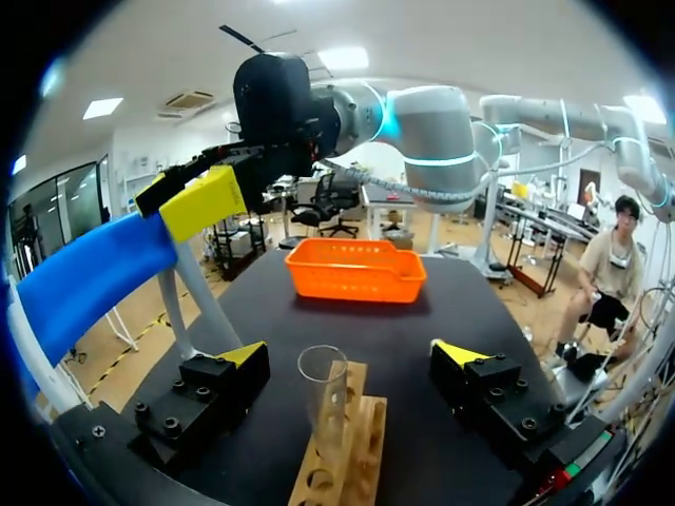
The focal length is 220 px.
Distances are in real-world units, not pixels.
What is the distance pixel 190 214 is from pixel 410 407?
31.1 centimetres

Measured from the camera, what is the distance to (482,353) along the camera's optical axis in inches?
12.57

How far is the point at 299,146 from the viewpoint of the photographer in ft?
0.40

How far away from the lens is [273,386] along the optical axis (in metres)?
0.28

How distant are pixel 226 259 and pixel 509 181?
609.5cm

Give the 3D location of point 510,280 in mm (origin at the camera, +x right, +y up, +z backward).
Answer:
(1701, -183, -1891)

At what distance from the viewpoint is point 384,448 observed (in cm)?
19.4

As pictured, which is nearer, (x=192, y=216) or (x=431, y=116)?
(x=192, y=216)

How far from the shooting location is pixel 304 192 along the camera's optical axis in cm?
379.9

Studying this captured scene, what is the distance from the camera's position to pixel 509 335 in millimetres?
346

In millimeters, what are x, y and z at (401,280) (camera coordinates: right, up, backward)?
(104, -34, -433)

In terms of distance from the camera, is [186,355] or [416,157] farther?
[186,355]

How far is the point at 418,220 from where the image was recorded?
154.35 inches

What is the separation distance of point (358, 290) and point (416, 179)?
10.35 inches

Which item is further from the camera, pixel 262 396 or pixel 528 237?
pixel 528 237

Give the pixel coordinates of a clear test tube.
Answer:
[322, 403]

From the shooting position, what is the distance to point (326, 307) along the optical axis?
45.9cm

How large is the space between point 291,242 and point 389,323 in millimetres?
1725
